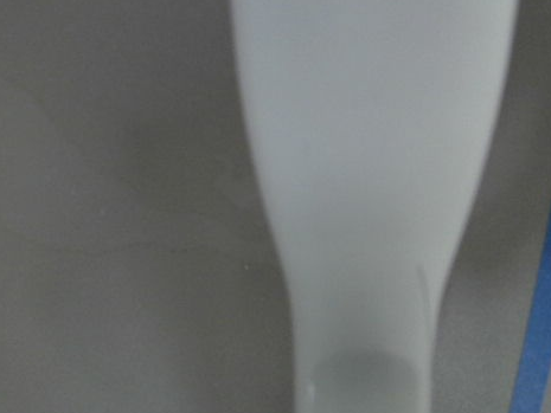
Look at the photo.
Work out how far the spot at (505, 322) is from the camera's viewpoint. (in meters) Somewhere near 0.172 meters.
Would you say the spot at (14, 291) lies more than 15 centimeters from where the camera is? Yes
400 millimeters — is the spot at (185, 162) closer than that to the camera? Yes
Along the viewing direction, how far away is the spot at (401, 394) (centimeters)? Its depth is about 15.8 centimeters.
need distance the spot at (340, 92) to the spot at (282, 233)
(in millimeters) Roughly 42 millimeters in a straight line.
